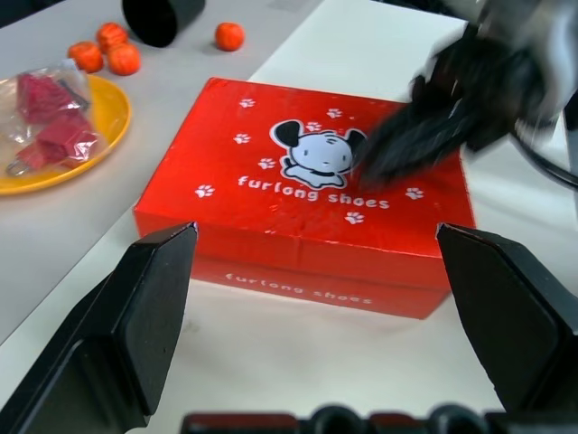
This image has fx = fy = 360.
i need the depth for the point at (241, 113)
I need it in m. It's about 0.282 metres away.
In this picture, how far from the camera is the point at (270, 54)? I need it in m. The camera is 0.504 metres from the point at (270, 54).
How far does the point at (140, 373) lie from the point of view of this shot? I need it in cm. Looks like 6.4 centimetres.
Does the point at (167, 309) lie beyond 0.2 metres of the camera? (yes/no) no
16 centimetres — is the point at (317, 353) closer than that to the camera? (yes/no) no
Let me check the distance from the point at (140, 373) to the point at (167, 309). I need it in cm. My estimate is 1.5 centimetres.
